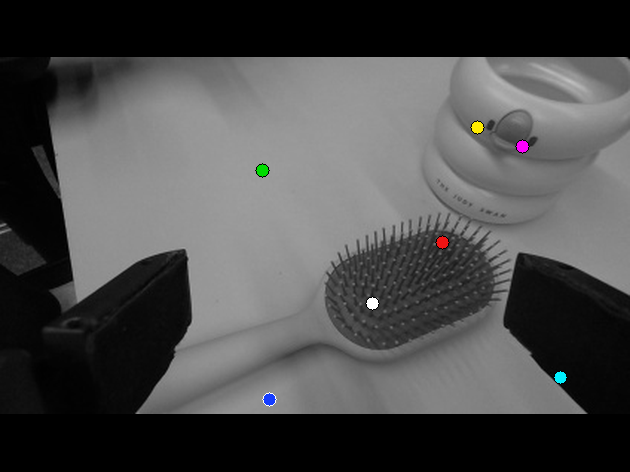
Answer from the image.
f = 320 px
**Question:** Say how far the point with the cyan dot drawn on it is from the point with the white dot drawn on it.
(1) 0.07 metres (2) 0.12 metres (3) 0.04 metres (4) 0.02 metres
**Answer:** (2)

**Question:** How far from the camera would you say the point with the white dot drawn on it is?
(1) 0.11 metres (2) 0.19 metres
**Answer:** (2)

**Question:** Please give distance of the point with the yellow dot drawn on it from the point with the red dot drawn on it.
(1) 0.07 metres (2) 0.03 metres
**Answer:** (1)

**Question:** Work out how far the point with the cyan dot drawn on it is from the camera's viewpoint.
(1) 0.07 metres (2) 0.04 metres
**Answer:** (1)

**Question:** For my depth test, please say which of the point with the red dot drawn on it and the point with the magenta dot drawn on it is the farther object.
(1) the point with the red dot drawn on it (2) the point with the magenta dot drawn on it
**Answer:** (1)

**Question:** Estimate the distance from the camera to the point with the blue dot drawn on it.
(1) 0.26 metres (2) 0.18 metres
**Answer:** (2)

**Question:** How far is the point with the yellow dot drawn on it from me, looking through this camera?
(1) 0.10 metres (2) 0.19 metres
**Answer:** (2)

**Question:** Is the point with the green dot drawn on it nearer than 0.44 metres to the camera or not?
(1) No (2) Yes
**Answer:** (2)

